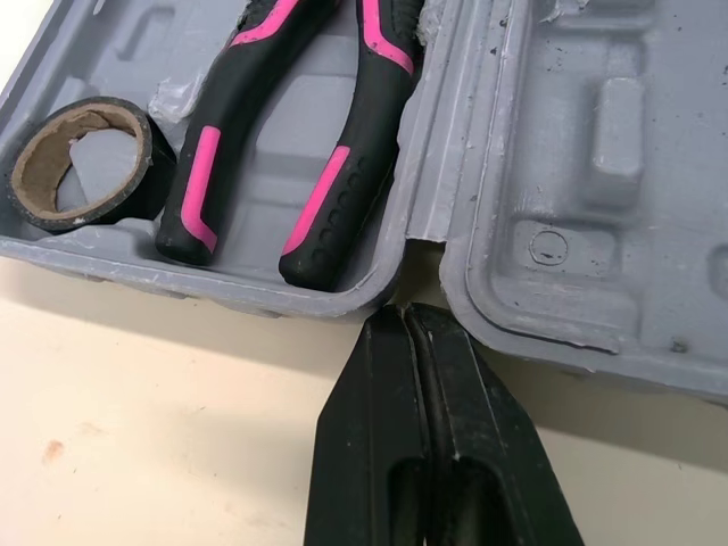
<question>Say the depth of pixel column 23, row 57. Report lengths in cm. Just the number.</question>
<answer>12.6</answer>
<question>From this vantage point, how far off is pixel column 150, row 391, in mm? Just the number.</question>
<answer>113</answer>
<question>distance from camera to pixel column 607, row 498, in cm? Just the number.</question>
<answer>8.6</answer>
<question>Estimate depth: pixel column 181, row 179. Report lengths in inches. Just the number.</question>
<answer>4.1</answer>
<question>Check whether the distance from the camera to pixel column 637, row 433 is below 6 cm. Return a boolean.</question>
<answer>false</answer>
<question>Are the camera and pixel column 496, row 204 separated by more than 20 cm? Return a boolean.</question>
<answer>false</answer>
